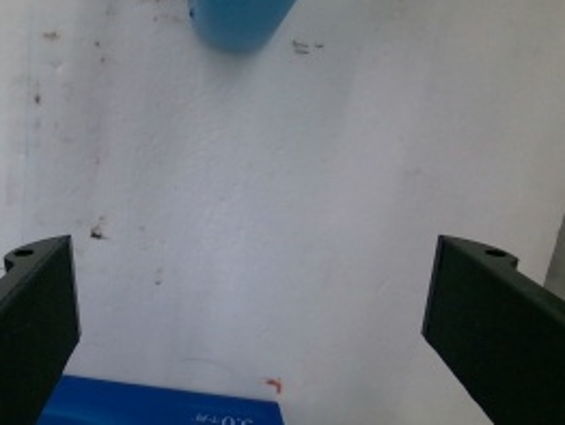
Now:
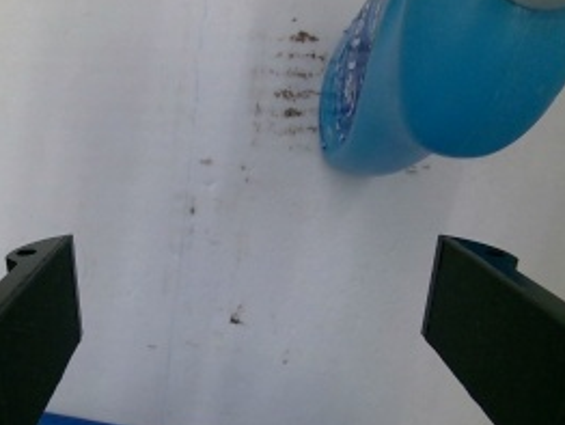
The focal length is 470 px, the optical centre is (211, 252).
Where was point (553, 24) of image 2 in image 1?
out of view
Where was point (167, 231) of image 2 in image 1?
[7, 126]
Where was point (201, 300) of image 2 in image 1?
[55, 211]
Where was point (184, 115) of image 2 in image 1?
out of view
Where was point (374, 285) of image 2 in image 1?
[258, 191]
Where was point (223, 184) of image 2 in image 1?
[73, 65]
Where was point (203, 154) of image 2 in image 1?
[47, 25]
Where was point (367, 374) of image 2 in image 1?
[252, 295]
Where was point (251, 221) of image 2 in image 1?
[110, 112]
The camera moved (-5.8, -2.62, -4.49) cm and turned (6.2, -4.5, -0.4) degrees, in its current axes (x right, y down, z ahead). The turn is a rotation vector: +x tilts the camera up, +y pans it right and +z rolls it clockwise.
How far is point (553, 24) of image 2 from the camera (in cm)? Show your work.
Match in image 1: out of view, so can't triangulate
Estimated depth ≈ 11.5 cm
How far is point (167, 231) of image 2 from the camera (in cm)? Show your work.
Match in image 1: (7, 126)
Lens distortion: small
Corrected for the turn = (7, 126) rotated by (-6.2, 4.5, 0.4) degrees = (54, 181)
Parallax in x = 54 - 167 = -113 px
Pixels from centre = 54 - 211 = -157 px
Depth = (focal length × move right - pixels from centre × move ahead) / parallax = (470 × (-5.8) - (-157) × (-4.49)) / (-113) = (-2726 - 704.93) / (-113) = -3430.93 / (-113) = 30.4 cm
